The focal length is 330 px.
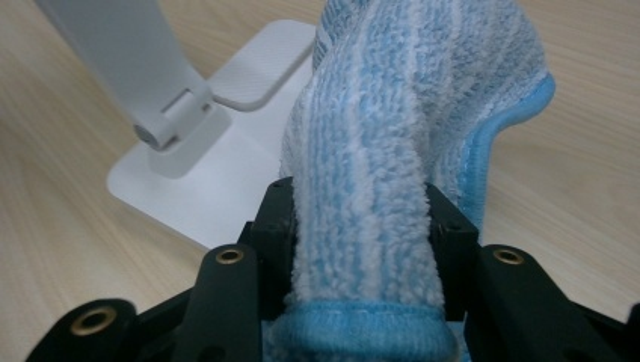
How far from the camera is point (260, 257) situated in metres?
0.073

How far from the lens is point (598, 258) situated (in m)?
0.141

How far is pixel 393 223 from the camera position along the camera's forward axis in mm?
69

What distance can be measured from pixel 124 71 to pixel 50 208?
0.316ft

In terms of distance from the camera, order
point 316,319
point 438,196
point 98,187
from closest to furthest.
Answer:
point 316,319 < point 438,196 < point 98,187

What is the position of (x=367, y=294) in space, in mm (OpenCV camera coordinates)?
(9, 22, 63)

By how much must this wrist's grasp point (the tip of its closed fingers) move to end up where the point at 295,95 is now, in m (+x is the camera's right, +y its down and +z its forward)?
(-0.023, -0.057, 0.084)

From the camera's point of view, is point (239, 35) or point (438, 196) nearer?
point (438, 196)

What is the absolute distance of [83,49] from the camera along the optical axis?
11.7 cm

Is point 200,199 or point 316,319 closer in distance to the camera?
point 316,319

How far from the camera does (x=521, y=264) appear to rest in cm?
6.5

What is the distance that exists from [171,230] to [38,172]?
0.099m

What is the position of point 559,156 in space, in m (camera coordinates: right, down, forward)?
(0.128, -0.013, 0.174)

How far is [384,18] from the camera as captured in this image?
0.287 ft

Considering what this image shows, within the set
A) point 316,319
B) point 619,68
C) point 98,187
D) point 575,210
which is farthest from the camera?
point 619,68

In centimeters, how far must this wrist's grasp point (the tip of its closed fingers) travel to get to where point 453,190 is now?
3.5

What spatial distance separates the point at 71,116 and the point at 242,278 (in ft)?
0.736

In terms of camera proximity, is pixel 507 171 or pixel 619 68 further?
pixel 619 68

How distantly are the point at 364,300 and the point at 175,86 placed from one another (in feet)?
0.447

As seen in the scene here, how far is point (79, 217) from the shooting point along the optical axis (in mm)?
168

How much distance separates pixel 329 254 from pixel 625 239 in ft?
0.507

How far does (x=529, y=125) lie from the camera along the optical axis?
18.8 cm

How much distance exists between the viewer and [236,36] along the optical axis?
0.263 m

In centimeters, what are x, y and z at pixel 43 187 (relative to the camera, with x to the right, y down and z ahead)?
(-15.4, 0.4, 18.1)

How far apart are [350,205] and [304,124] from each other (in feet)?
0.087

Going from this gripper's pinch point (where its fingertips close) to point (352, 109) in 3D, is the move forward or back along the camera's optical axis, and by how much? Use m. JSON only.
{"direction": "back", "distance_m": 0.032}

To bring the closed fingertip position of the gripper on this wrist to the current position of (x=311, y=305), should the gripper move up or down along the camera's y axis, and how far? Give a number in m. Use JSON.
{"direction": "down", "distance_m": 0.018}
